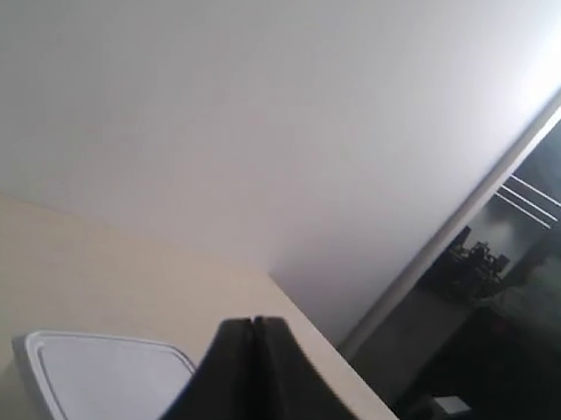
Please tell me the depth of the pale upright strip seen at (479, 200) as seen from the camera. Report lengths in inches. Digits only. 59.6
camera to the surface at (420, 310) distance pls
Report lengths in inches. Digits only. 129.2
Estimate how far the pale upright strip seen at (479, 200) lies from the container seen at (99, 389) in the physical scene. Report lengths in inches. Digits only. 51.2
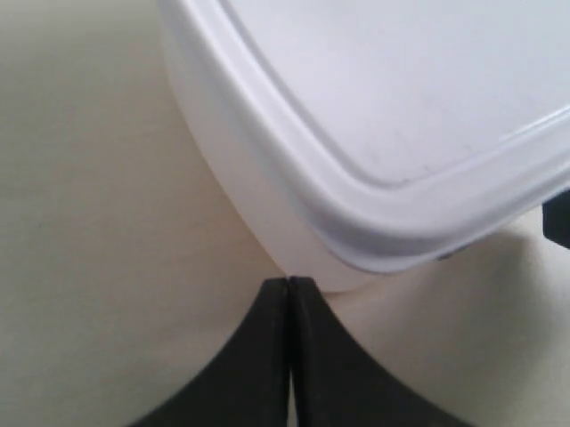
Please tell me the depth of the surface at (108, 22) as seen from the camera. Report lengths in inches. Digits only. 7.1
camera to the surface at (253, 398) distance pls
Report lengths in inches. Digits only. 2.6
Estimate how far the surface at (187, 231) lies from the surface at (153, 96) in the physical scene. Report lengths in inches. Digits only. 2.3
